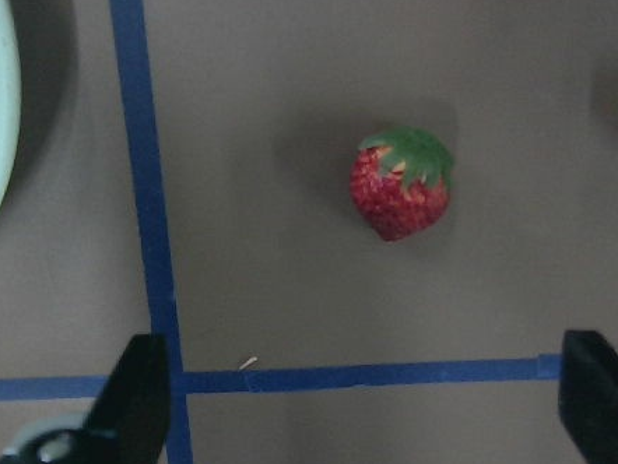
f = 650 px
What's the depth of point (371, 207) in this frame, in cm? 19.6 centimetres
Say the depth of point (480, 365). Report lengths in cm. 24.8 centimetres
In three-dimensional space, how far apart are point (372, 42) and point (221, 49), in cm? 4.6 centimetres
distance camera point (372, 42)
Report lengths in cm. 19.6 centimetres
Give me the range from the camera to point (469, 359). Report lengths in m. 0.247 metres
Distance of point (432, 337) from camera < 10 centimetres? no
